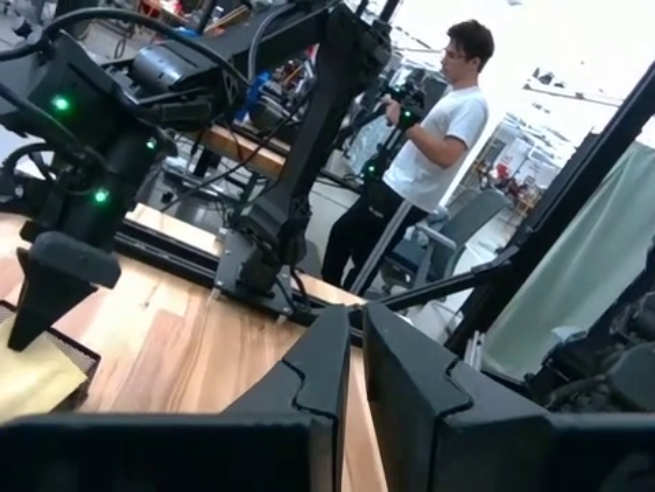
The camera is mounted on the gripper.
Camera distance of the person near <442, 123>? Approx. 170.7 cm.
Camera distance of the point at <131, 234>? Approx. 66.0 cm.
Camera distance of the point at <534, 22>? Approx. 414.9 cm.
Camera distance of the point at <437, 395>? Approx. 6.2 cm.
Camera distance of the point at <116, 264>? Approx. 33.7 cm.
Camera distance of the point at <214, 149>? Approx. 156.0 cm.
